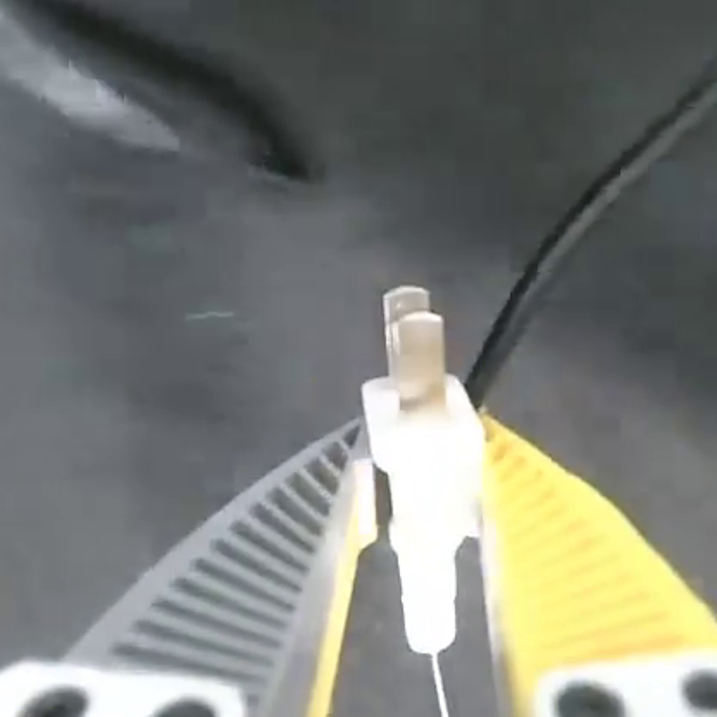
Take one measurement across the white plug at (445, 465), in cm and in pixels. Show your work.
Physical size ~ 1.4 cm
Edges: (391, 476), (484, 458)
Apparent size = sqrt((484 - 391)**2 + (476 - 458)**2) = 95 px
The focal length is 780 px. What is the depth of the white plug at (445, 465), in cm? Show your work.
Depth = focal length * physical size / apparent size = 780 * 1.4 / 95 = 11.5 cm
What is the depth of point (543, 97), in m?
0.142
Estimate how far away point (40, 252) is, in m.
0.155
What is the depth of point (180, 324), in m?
0.161
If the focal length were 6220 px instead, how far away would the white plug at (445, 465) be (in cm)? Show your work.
Depth = focal length * physical size / apparent size = 6220 * 1.4 / 95 = 91.7 cm
